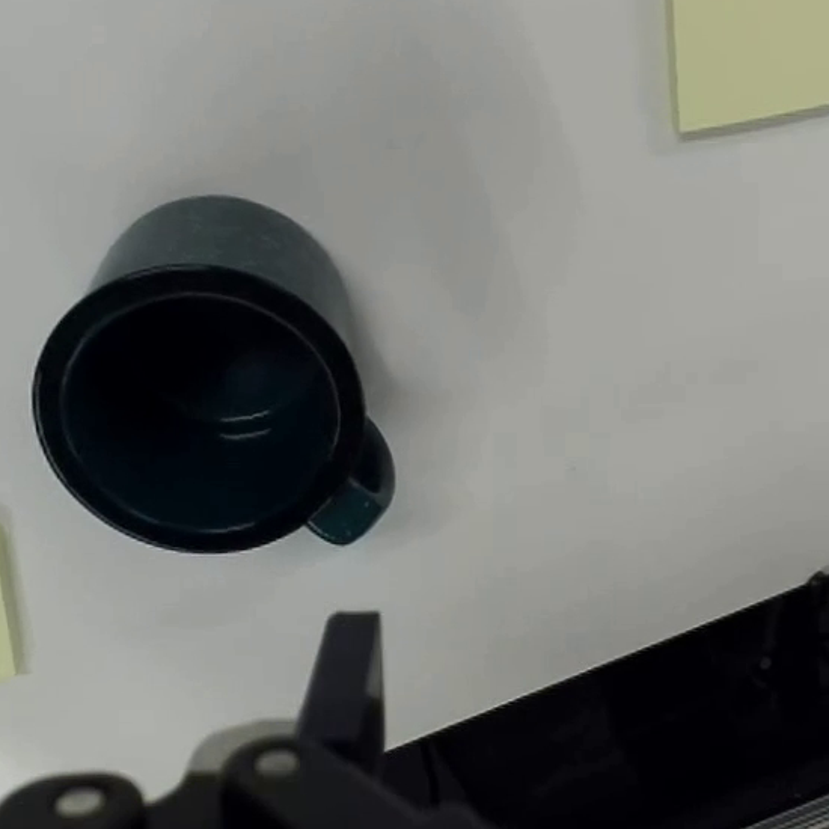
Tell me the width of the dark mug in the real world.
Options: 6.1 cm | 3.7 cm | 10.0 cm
10.0 cm
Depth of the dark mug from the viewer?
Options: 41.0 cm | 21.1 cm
41.0 cm
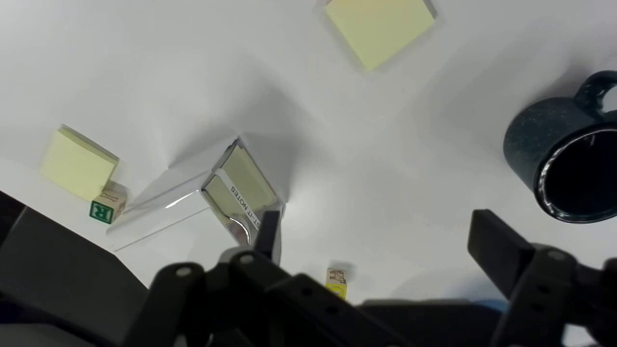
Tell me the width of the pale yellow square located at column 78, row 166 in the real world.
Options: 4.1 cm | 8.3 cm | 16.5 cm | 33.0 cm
8.3 cm
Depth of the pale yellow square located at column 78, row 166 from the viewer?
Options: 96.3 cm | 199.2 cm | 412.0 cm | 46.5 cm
46.5 cm
